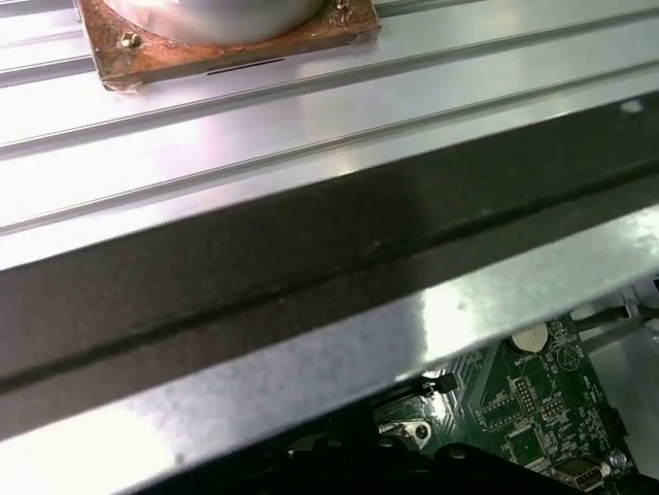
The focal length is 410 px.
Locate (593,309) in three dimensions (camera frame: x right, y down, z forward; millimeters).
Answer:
(149, 32, 226)

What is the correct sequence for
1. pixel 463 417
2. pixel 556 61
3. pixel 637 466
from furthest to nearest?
pixel 556 61 → pixel 637 466 → pixel 463 417

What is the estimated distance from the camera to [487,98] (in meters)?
0.244

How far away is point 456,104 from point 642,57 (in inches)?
5.79

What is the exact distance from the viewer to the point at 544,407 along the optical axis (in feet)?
0.631

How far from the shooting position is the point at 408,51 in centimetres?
24.5

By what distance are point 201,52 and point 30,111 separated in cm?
8.9

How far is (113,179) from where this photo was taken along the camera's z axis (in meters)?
0.199

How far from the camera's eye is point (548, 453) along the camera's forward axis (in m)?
0.188

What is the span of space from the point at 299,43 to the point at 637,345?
0.252 m

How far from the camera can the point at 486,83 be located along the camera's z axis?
0.811ft

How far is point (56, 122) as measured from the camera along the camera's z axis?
20.0 centimetres

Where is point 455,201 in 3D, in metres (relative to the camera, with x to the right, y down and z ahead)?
(0.012, -0.005, 0.037)

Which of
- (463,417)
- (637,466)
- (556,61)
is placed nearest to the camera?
(463,417)

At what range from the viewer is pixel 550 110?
0.250m

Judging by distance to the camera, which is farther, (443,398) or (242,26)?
(242,26)

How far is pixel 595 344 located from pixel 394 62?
196 mm

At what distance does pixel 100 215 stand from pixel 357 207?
7.69 inches

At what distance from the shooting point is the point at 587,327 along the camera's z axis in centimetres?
22.3

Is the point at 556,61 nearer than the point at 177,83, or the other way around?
the point at 177,83

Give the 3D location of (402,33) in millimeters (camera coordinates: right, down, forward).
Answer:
(45, -133, 247)

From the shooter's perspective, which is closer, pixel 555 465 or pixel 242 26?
pixel 555 465

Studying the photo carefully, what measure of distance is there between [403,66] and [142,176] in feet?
0.525
